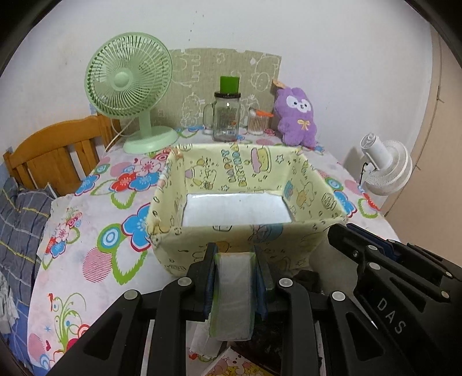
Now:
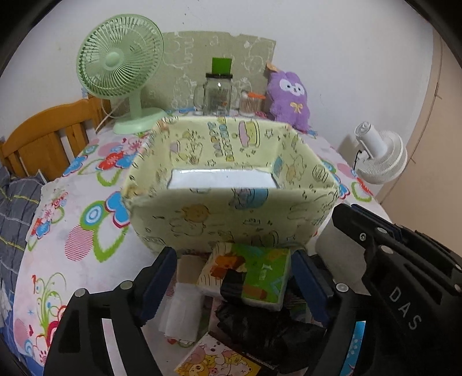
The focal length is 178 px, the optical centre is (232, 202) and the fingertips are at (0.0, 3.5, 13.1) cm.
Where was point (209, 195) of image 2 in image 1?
[231, 232]
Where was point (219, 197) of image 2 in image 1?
[240, 234]
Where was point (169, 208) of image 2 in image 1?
[194, 244]
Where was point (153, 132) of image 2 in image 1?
[169, 160]
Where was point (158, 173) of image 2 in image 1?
[176, 202]
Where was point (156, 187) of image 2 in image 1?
[175, 216]
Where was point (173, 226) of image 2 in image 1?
[196, 257]
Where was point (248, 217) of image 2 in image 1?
[264, 248]
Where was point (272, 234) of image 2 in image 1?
[284, 259]
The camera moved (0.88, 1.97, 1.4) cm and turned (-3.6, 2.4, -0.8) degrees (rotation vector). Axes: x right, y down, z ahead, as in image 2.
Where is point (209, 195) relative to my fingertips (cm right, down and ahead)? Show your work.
Match in image 1: (231, 232)
Lens distortion: small
Corrected for the turn = (231, 232) rotated by (3.6, -2.4, 0.8) degrees = (223, 221)
Shift in y = 221 - 195 = 26 px
Pixels from centre = 221 - 202 = 19 px
Depth = (focal length × move down - pixels from centre × move ahead) / shift = (178 × 1.97 - 19 × 1.4) / 26 = (350.66 - 26.6) / 26 = 324.06 / 26 = 12.5 cm
Right of the camera = (x - centre x) × depth / focal length = (209 - 232) × 12.5 / 178 = -1.6 cm
Down from the camera = (y - centre y) × depth / focal length = (195 - 202) × 12.5 / 178 = -0.5 cm
From the fingertips = (right, down, depth) - fingertips = (-1.6, -0.5, 12.5) - (0.0, 3.5, 13.1) = (-1.6, -4.0, -0.6) cm
Between the fingers? no
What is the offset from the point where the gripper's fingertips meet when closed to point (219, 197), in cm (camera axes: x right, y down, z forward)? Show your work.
Match in image 1: (240, 234)
Lens distortion: small
Corrected for the turn = (240, 234) rotated by (3.6, -2.4, 0.8) degrees = (232, 223)
Shift in y = 223 - 197 = 26 px
Pixels from centre = 223 - 202 = 21 px
Depth = (focal length × move down - pixels from centre × move ahead) / shift = (178 × 1.97 - 21 × 1.4) / 26 = (350.66 - 29.4) / 26 = 321.26 / 26 = 12.4 cm
Right of the camera = (x - centre x) × depth / focal length = (219 - 232) × 12.4 / 178 = -0.9 cm
Down from the camera = (y - centre y) × depth / focal length = (197 - 202) × 12.4 / 178 = -0.3 cm
From the fingertips = (right, down, depth) - fingertips = (-0.9, -0.3, 12.4) - (0.0, 3.5, 13.1) = (-0.9, -3.8, -0.7) cm
Between the fingers? no
